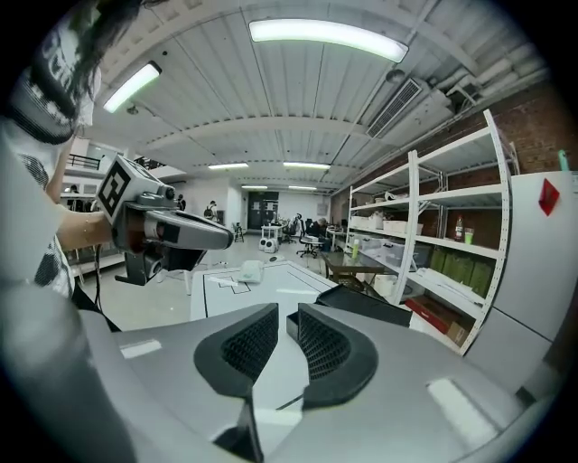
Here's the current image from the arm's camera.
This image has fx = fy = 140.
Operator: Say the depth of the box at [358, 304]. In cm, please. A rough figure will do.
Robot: The camera is 35 cm from the box at [358, 304].
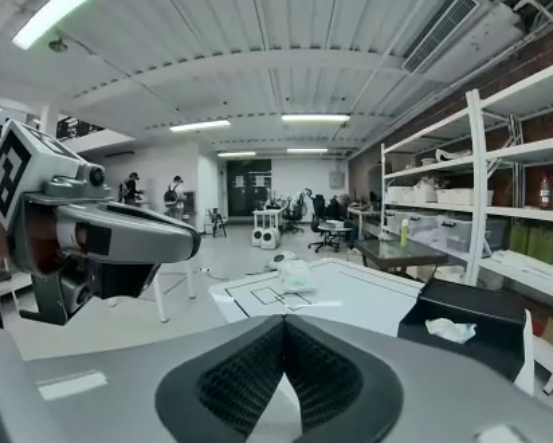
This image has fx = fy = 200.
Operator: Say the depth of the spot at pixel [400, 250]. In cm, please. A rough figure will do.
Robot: The camera is 153 cm from the spot at pixel [400, 250].
